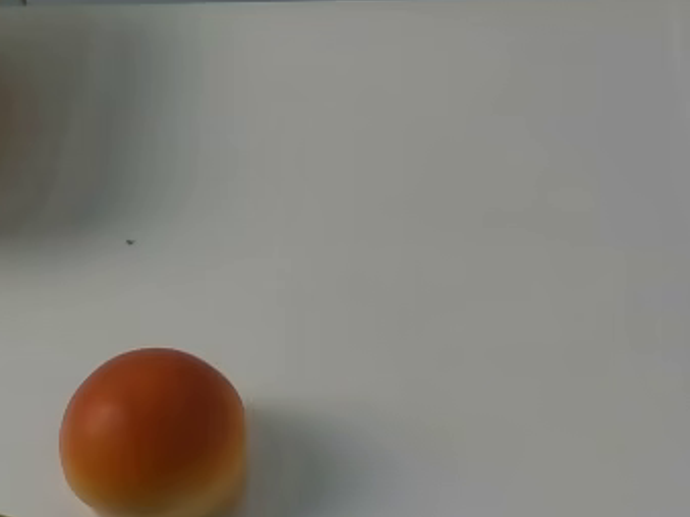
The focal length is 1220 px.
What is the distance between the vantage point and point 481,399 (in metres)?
0.469

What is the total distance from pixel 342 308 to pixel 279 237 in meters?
0.053

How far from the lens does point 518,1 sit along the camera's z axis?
0.664m

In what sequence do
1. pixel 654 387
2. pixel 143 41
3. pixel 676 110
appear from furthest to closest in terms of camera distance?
pixel 143 41, pixel 676 110, pixel 654 387

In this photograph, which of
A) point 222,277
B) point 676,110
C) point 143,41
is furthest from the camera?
point 143,41

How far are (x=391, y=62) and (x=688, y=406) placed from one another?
0.251 m

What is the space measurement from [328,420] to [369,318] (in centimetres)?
5.5

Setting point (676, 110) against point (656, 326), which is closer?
point (656, 326)

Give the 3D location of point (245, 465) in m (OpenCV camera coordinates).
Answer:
(-0.036, 0.074, 0.437)

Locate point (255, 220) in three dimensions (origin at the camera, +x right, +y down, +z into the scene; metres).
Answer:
(-0.040, -0.017, 0.550)

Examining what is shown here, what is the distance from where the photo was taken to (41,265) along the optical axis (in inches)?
21.03

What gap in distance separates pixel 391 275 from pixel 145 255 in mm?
109

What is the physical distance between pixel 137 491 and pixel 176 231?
16.7 centimetres

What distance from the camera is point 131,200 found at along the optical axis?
56.3 cm

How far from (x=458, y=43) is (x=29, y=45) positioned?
0.224 meters

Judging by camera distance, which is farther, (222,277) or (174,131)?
(174,131)

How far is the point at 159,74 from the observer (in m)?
0.633

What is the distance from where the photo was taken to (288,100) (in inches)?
24.05

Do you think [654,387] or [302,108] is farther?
[302,108]

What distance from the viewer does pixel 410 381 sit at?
0.477m

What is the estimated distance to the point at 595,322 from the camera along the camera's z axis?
0.496 m

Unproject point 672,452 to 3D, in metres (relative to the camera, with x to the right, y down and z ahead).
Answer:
(0.120, 0.071, 0.447)

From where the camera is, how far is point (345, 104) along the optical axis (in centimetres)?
60.7
